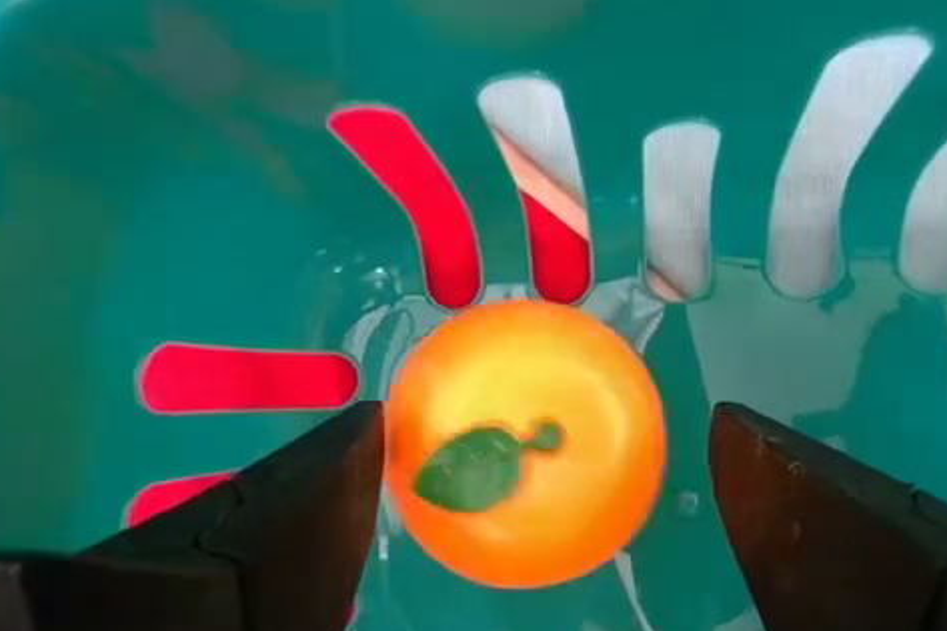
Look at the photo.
For the teal tupperware to end up horizontally centred in the image, which way sideways does it need to move? Answer: left
Against the round orange fruit at (x=523, y=415), is the teal tupperware positioned right or left in this shot? Answer: right
With the teal tupperware as the fixed target, is the round orange fruit at (x=523, y=415) moved down or up in the image? Answer: up
